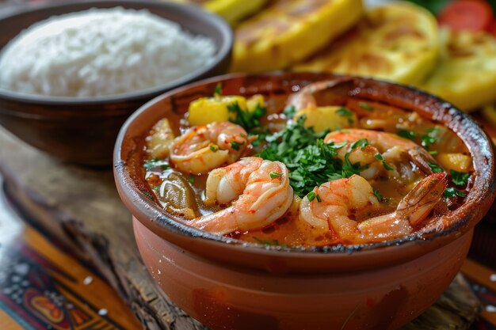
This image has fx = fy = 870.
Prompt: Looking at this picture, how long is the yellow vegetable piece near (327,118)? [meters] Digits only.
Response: 0.030

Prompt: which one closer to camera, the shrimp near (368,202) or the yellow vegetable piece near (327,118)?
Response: shrimp

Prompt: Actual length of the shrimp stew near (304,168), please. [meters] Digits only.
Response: 0.144

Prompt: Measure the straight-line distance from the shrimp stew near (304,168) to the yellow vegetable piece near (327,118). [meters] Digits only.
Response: 0.049

